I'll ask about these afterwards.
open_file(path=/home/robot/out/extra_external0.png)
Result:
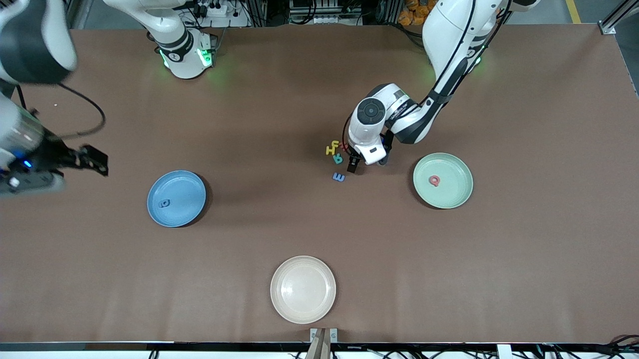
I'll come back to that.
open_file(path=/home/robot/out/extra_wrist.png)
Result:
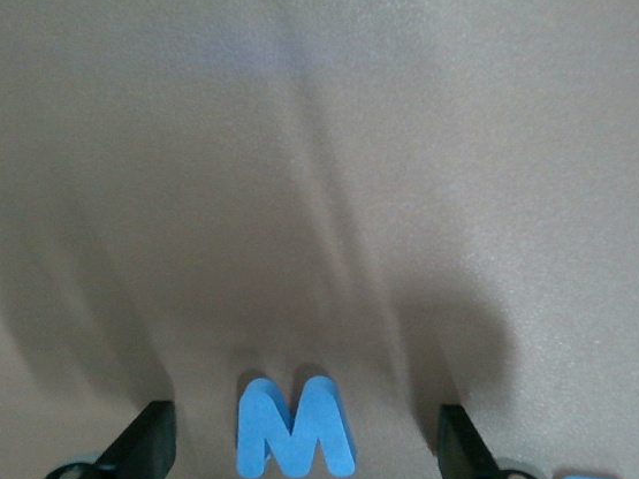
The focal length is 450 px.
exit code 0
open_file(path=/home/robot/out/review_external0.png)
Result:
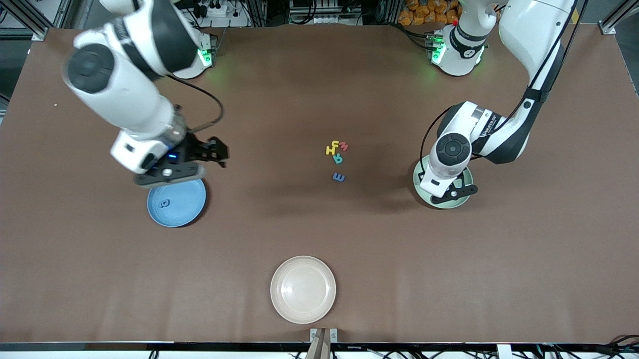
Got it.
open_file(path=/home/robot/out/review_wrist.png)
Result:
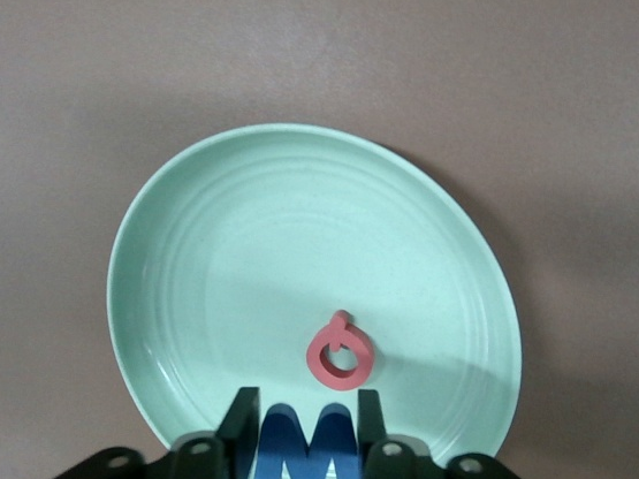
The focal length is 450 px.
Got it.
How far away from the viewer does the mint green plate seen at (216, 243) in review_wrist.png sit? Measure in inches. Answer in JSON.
{"value_in": 9}
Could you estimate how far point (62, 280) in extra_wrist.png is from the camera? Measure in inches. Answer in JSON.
{"value_in": 6}
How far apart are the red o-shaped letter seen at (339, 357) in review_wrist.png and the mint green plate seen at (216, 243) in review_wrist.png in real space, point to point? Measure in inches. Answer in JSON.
{"value_in": 3}
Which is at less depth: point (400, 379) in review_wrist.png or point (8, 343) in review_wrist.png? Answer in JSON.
{"value": "point (400, 379) in review_wrist.png"}
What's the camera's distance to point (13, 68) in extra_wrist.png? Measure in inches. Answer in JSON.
{"value_in": 5}
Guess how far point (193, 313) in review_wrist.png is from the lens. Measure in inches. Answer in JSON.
{"value_in": 10}
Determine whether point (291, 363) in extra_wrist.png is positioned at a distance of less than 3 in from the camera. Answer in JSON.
{"value": false}
